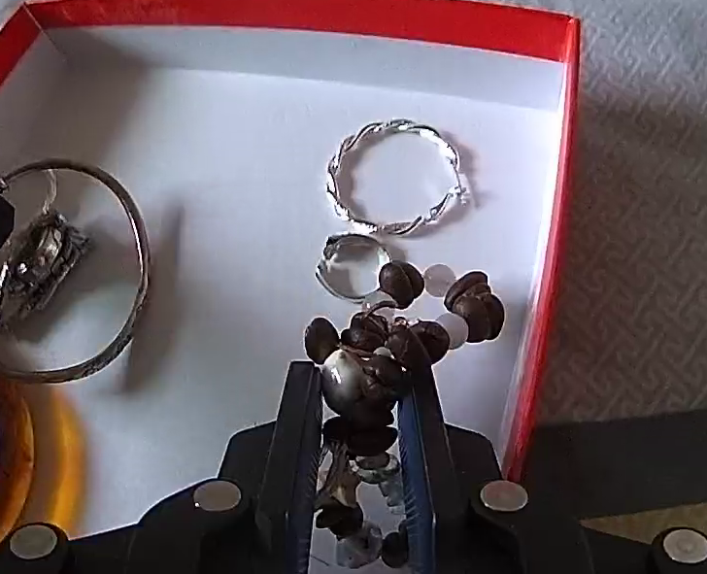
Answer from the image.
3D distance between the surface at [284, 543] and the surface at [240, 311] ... 9.7 centimeters.
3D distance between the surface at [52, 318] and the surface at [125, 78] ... 9.7 centimeters.
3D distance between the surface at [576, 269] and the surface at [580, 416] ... 3.8 centimeters.
